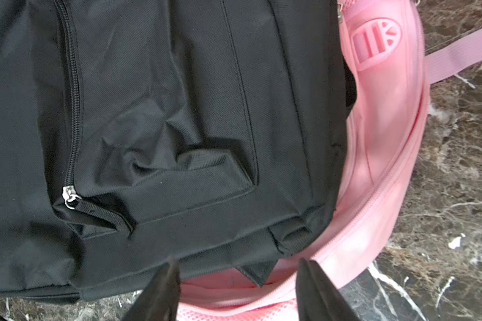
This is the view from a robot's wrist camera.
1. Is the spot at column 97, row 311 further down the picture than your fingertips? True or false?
True
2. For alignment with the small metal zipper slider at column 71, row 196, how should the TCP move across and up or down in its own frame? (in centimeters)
left: 13.7; down: 5.1
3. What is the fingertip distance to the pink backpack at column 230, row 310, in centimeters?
12.6
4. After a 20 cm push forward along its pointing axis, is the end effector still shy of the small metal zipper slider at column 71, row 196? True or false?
False
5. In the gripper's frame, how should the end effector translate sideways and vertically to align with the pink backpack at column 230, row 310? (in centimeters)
left: 0.6; down: 11.4
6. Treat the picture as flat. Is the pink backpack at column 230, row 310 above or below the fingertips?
Below
